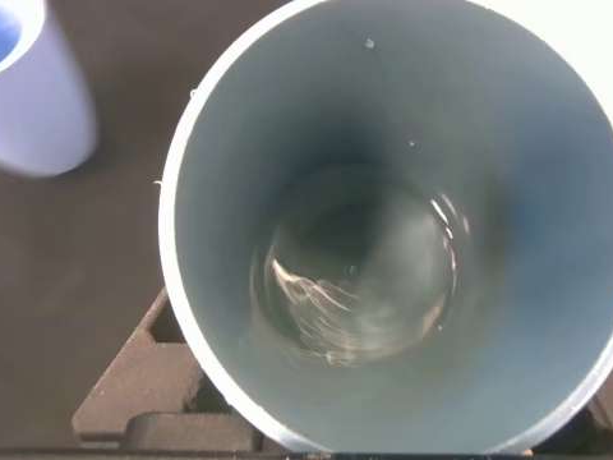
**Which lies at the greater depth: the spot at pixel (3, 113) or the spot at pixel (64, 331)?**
The spot at pixel (64, 331).

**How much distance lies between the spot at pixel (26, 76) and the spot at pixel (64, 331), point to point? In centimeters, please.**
Approximately 13.6 cm.

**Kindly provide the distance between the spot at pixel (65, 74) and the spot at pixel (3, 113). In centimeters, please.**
Approximately 4.0 cm.

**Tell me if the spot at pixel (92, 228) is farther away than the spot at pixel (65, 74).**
Yep.

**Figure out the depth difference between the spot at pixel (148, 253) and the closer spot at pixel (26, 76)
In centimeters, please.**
Approximately 7.0 cm.

